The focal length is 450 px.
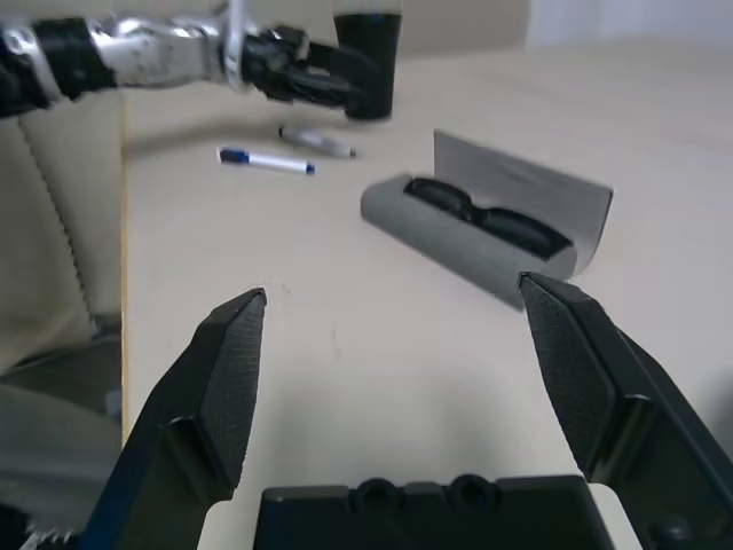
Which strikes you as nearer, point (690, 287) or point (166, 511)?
point (166, 511)

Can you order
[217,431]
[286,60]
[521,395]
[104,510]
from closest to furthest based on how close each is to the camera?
[104,510]
[217,431]
[521,395]
[286,60]

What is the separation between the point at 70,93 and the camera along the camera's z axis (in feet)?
1.282

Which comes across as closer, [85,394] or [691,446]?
[691,446]

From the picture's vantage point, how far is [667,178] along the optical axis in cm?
43.5

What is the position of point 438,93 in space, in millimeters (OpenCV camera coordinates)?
(104, -240, 599)

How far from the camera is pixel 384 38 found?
19.20 inches

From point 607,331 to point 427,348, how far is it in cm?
16.7

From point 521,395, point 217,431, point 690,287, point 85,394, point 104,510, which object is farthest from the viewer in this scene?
point 85,394

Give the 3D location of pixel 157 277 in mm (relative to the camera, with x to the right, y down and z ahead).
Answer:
(-131, 3, 292)

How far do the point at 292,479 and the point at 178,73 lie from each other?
1.252 feet

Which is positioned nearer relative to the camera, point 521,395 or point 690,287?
point 521,395

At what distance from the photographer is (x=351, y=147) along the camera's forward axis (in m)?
0.449

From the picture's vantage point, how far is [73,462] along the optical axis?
389mm

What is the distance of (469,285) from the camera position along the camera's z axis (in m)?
0.303

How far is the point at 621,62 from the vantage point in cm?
75.3

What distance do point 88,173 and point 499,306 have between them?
1.020m

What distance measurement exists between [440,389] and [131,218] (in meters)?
0.264

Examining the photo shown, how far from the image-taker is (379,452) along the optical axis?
0.681ft

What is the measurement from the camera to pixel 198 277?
0.293m

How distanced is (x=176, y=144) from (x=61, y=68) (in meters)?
0.109

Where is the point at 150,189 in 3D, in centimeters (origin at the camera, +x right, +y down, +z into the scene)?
(-17.6, -7.1, 37.8)

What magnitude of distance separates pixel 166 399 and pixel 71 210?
1136 millimetres
